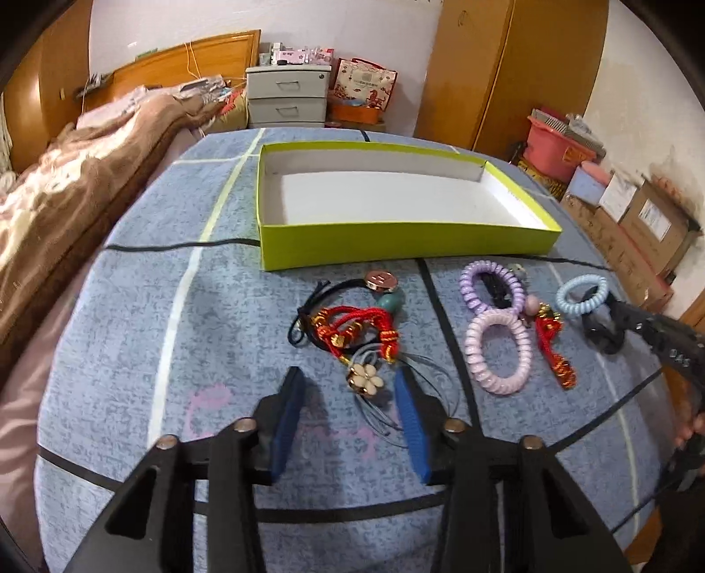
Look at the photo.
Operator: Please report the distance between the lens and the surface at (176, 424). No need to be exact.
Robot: roughly 10 cm
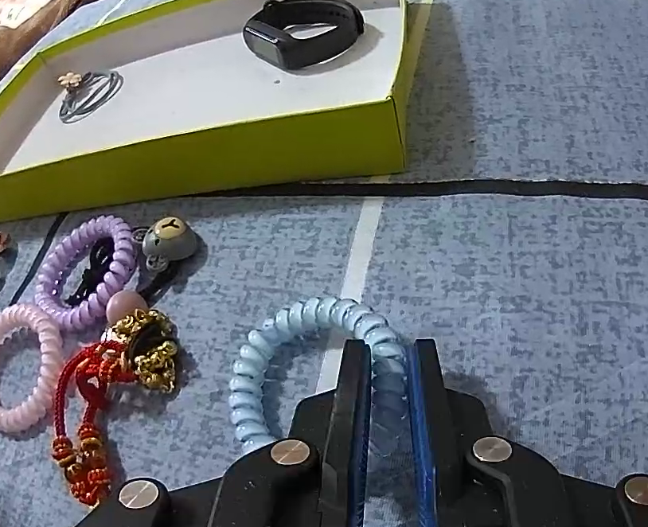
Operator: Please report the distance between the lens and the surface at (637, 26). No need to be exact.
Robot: roughly 19 cm
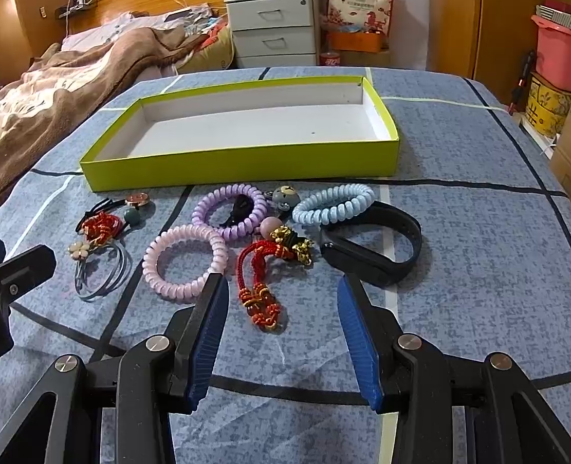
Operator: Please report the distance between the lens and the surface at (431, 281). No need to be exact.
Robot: roughly 17 cm
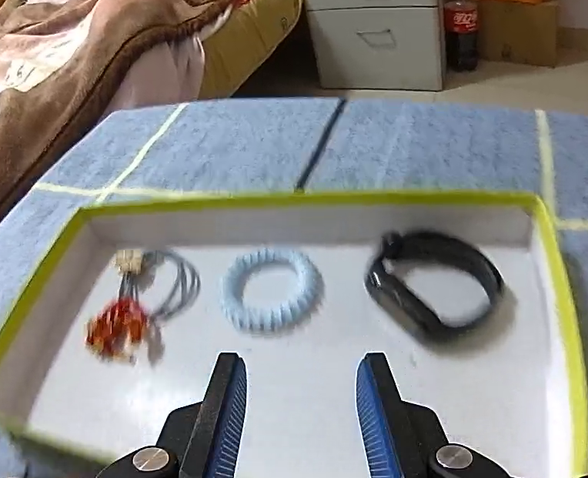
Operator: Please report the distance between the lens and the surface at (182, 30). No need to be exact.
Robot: roughly 91 cm
